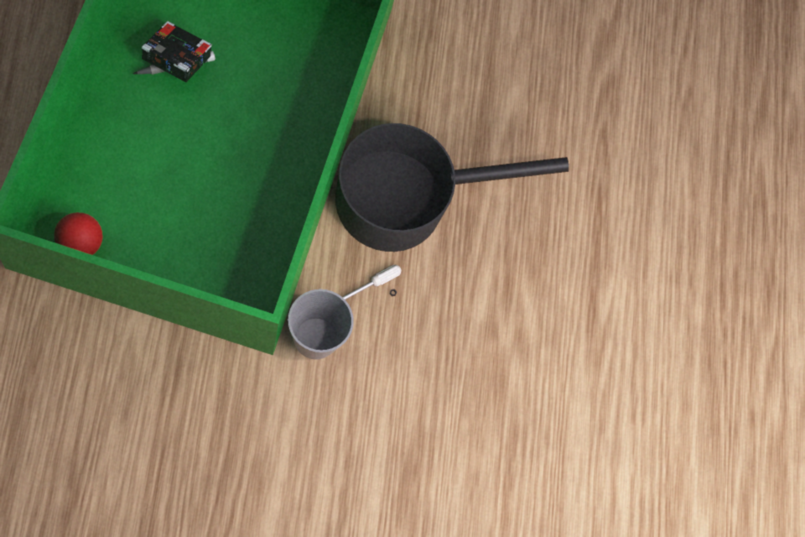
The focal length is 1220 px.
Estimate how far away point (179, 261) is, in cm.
178.0
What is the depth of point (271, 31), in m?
1.916
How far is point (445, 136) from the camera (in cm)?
190.6
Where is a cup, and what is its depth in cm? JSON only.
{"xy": [319, 323], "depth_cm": 178.0}
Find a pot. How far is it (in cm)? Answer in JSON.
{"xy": [408, 185], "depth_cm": 186.7}
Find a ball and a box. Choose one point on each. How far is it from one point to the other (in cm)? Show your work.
Ball: pixel (79, 232), depth: about 170.4 cm
Box: pixel (176, 51), depth: about 182.6 cm
Gap across the image: about 29.6 cm
Depth gap = 182.6 - 170.4 = 12.2 cm
Distance = sqrt(gap across the image^2 + depth gap^2) = sqrt(29.6^2 + 12.2^2) = 32.0 cm
